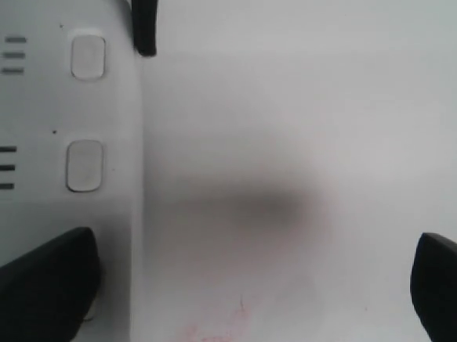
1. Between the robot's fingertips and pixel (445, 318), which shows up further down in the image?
Pixel (445, 318)
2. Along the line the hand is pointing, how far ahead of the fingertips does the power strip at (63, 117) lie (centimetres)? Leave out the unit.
2.4
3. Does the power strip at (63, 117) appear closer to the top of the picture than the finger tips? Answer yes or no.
Yes
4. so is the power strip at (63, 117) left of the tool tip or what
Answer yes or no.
Yes
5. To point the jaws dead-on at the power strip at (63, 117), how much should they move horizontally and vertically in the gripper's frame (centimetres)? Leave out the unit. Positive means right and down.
(-6.1, -4.6)
